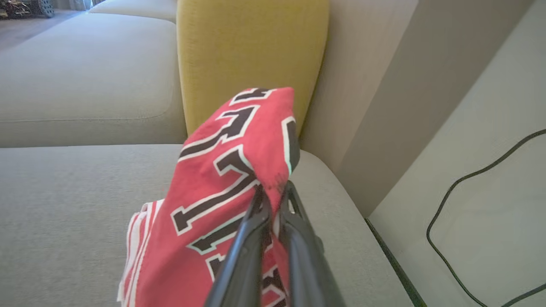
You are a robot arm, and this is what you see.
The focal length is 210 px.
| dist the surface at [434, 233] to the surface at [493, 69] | 395 millimeters |
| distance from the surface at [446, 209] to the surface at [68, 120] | 902 millimeters |
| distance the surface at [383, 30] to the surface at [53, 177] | 546 millimeters |
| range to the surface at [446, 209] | 507 millimeters |
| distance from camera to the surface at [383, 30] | 341 millimeters |
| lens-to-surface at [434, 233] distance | 538 millimeters |
